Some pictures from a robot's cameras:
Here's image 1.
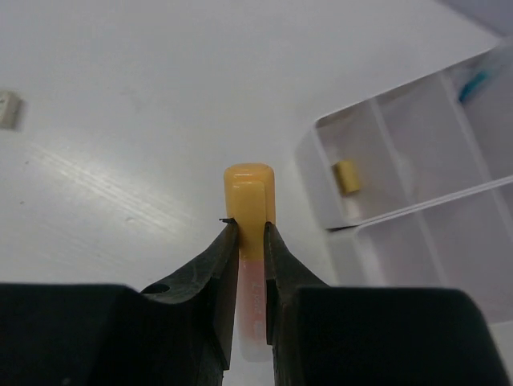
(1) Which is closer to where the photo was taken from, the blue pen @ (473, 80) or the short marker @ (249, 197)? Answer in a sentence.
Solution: In this photo, of the blue pen @ (473, 80) and the short marker @ (249, 197), the one closer to the camera is the short marker.
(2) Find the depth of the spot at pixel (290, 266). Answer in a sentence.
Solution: In camera coordinates, the spot at pixel (290, 266) has a depth of 3.6 inches.
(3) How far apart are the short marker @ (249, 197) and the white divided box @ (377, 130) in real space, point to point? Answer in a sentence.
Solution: Measured point to point, the short marker @ (249, 197) and the white divided box @ (377, 130) are 6.5 inches apart.
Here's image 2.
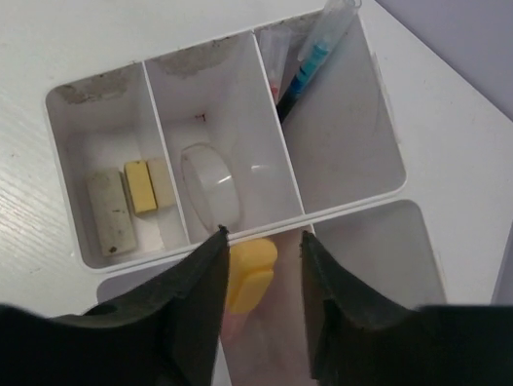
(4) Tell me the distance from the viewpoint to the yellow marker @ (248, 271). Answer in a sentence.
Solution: The photo places the yellow marker @ (248, 271) at a depth of 6.9 inches.
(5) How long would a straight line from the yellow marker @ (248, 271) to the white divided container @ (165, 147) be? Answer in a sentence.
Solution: A string stretched from the yellow marker @ (248, 271) to the white divided container @ (165, 147) would measure 2.7 inches.
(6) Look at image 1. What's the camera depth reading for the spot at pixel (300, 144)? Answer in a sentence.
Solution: The spot at pixel (300, 144) appears at a camera distance of 11.9 inches.
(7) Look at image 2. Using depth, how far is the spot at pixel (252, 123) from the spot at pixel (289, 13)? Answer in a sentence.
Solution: In the real scene, the spot at pixel (252, 123) and the spot at pixel (289, 13) are separated by 7.0 inches, point to point.
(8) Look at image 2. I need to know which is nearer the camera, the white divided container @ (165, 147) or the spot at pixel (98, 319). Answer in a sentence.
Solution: Between the white divided container @ (165, 147) and the spot at pixel (98, 319), the lens is nearest to the spot at pixel (98, 319).
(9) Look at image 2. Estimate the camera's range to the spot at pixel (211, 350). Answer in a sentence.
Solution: Looking through the camera, the spot at pixel (211, 350) is about 4.8 inches away.
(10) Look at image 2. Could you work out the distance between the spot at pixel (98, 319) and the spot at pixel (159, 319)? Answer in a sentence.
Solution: The real-world distance between the spot at pixel (98, 319) and the spot at pixel (159, 319) is approximately 0.4 inches.
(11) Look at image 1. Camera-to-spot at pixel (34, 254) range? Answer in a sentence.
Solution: The spot at pixel (34, 254) sits 10.9 inches from the camera.
